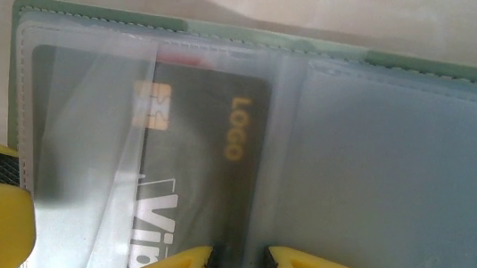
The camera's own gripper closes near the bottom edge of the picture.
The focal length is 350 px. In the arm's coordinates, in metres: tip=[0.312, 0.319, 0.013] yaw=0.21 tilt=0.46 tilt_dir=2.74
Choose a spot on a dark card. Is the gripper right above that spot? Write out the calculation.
Dark card: at (214, 163)
Spot straight below the gripper: (243, 262)
Offset right in the image ~ -0.008 m
Offset up in the image ~ 0.027 m
Image right, in the arm's axes = (cos(yaw), sin(yaw)) = (cos(0.21), sin(0.21)) = (0.978, 0.208)
Image up, in the arm's axes = (-sin(yaw), cos(yaw)) = (-0.208, 0.978)
Move = offset right * image right + offset up * image up = -0.008 * (0.978, 0.208) + 0.027 * (-0.208, 0.978) = (-0.013, 0.025) m
New position = tip + move = (0.312, 0.319) + (-0.013, 0.025) = (0.299, 0.344) m
Distance to move = sqrt((-0.013)**2 + 0.025**2) = 0.028 m
Lined up (within 0.02 m)? 0.028 >= 0.02, so no
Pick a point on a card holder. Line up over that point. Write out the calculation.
Card holder: at (400, 181)
Spot straight below the gripper: (243, 262)
Offset right in the image ~ 0.037 m
Offset up in the image ~ 0.028 m
Image right, in the arm's axes = (cos(yaw), sin(yaw)) = (cos(0.21), sin(0.21)) = (0.978, 0.208)
Image up, in the arm's axes = (-sin(yaw), cos(yaw)) = (-0.208, 0.978)
Move = offset right * image right + offset up * image up = 0.037 * (0.978, 0.208) + 0.028 * (-0.208, 0.978) = (0.030, 0.035) m
New position = tip + move = (0.312, 0.319) + (0.030, 0.035) = (0.342, 0.354) m
Distance to move = sqrt(0.030**2 + 0.035**2) = 0.046 m
Already lined up (within 0.02 m)? 0.046 >= 0.02, so no
